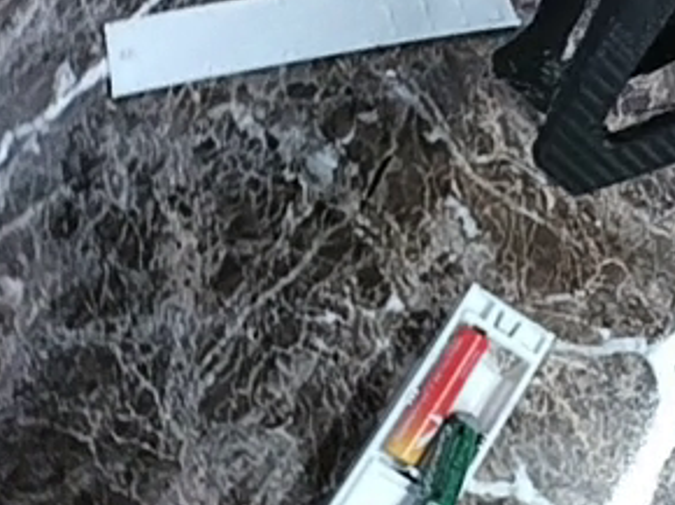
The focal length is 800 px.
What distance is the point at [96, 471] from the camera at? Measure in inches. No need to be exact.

9 inches

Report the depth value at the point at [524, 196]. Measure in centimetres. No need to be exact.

26 centimetres

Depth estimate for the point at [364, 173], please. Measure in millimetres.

263 millimetres

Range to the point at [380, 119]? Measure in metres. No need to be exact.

0.27 metres

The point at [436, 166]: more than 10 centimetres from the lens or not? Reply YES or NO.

YES

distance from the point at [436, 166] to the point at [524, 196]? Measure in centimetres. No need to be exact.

3 centimetres

